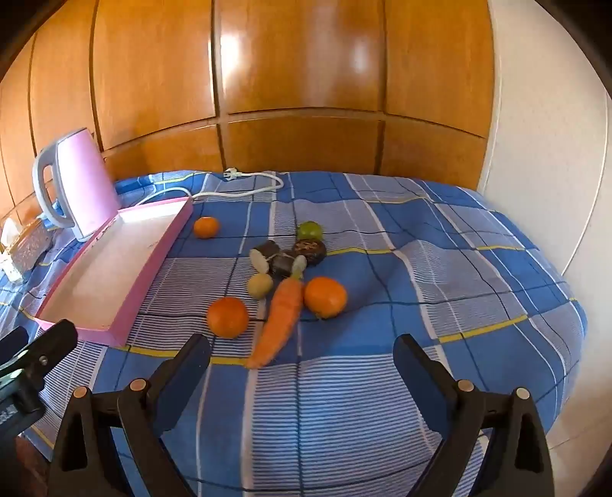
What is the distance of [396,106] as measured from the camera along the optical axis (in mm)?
440

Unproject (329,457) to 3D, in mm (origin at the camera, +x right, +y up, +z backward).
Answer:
(20, -132, -123)

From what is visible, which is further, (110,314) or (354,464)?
(110,314)

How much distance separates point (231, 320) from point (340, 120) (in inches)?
19.80

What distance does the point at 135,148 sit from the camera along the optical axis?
1.475 ft

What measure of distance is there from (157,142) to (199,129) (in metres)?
0.123

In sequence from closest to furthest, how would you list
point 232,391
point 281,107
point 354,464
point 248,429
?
point 354,464 < point 248,429 < point 232,391 < point 281,107

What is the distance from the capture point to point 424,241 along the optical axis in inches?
12.12

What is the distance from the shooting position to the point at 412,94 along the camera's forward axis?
416 mm

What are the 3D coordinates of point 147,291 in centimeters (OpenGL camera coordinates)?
(-18.5, -3.0, -24.0)

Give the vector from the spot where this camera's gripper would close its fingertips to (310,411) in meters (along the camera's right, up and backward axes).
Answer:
(0.006, -0.069, -0.019)

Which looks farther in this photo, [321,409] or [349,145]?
[349,145]

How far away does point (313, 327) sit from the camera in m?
0.212

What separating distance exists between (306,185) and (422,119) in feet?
1.205

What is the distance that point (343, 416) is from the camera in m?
0.146

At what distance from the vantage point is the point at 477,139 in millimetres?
479

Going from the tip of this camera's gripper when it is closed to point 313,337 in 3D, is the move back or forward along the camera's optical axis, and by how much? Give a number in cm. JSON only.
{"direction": "forward", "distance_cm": 7.2}

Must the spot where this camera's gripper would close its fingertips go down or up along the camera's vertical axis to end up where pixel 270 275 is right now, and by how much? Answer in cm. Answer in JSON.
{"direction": "up", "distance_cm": 2.7}

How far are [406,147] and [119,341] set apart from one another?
2.248 feet

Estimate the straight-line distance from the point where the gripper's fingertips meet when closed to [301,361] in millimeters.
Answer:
66

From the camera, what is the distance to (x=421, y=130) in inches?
18.85

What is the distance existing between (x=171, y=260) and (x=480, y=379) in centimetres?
39.4

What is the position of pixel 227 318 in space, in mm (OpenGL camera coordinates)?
(-62, -44, -190)

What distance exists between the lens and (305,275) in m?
0.270

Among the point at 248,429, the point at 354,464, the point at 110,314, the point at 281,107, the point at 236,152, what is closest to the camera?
the point at 354,464

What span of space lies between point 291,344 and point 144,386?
14.5cm

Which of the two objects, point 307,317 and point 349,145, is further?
point 349,145
